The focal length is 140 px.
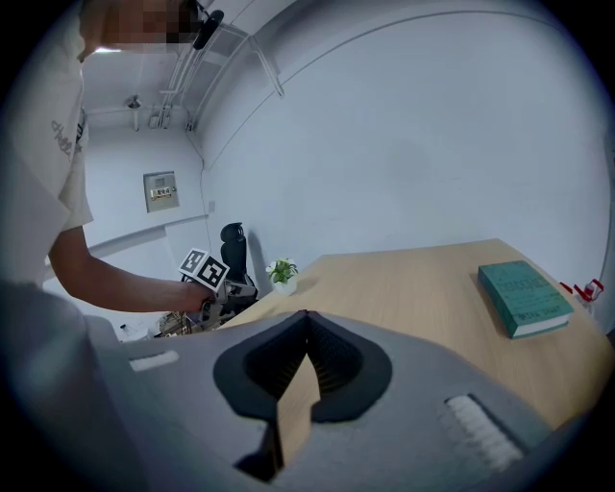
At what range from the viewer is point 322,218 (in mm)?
948

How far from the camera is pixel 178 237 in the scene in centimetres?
160.1

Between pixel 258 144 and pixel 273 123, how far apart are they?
0.224m

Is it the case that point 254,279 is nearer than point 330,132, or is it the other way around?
point 330,132

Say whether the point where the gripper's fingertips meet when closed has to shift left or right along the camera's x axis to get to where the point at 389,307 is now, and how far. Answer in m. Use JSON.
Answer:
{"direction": "right", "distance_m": 0.216}

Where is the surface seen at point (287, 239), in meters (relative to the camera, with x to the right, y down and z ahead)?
(-0.161, -0.036, 1.187)

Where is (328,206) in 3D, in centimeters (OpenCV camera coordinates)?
(13.1, -24.0, 89.7)

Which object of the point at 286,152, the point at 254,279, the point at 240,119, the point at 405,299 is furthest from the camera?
the point at 254,279

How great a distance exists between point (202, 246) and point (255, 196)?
50.09 inches

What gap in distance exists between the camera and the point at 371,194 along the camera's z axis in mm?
727

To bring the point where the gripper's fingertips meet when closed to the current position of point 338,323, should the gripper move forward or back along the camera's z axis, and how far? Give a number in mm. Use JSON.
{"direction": "back", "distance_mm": 19}

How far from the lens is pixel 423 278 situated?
0.387 m

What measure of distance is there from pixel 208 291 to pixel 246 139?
1419mm

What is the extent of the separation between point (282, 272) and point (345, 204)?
1.828ft

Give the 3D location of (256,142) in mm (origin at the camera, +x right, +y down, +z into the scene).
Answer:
(-444, -880, 1077)

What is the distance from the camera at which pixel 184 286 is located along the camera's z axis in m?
0.255

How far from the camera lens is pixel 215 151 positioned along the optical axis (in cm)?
148.7

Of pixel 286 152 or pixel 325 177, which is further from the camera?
pixel 286 152

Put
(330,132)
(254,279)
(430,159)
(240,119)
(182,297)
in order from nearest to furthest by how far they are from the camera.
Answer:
1. (182,297)
2. (430,159)
3. (330,132)
4. (240,119)
5. (254,279)

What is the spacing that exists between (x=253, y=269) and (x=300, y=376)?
1605mm

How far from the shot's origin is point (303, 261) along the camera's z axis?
3.806ft

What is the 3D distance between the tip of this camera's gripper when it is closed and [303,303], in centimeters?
38.3

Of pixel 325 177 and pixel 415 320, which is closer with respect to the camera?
pixel 415 320

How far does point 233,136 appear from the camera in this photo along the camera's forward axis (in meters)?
1.222

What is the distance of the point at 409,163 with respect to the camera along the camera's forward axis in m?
0.568

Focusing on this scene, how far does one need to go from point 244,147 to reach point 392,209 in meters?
1.371

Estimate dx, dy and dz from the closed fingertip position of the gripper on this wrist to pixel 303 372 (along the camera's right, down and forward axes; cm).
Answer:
(-0.1, 18.3, 11.0)
